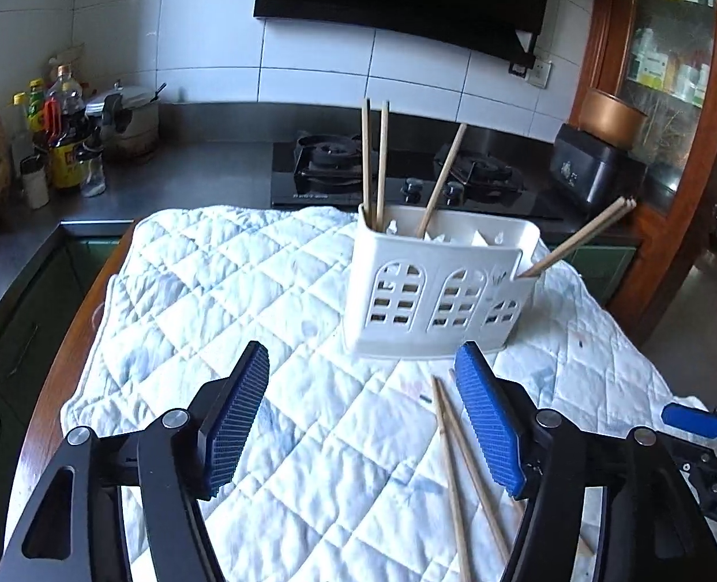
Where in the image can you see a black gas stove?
(405, 173)

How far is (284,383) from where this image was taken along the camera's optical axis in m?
0.325

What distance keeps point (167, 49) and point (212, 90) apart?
205 millimetres

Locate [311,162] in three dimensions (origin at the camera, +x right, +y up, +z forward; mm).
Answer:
(-113, 301, 798)

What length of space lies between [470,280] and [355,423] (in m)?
0.165

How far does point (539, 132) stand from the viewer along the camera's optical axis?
1.158 meters

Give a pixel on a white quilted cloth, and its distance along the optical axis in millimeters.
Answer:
(243, 288), 425 millimeters

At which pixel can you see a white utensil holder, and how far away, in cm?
[434,288], 31.7 cm

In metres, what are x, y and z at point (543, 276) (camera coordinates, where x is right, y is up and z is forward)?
(0.313, 0.019, 0.546)

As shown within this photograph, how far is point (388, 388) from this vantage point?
0.340 metres

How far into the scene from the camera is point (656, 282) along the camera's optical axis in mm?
866

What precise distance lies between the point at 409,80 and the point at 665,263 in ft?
3.383

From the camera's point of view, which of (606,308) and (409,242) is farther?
(606,308)

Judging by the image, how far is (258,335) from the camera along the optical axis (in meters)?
0.369

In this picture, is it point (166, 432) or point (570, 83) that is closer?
point (166, 432)

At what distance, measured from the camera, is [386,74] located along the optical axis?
3.103 feet

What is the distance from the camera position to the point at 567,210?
0.902 m

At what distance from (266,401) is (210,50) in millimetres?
987

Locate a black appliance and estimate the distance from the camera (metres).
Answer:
(589,173), 0.842 metres

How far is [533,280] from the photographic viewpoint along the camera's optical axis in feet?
1.105

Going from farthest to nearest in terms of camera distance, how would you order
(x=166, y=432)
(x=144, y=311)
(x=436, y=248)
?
(x=144, y=311) > (x=436, y=248) > (x=166, y=432)
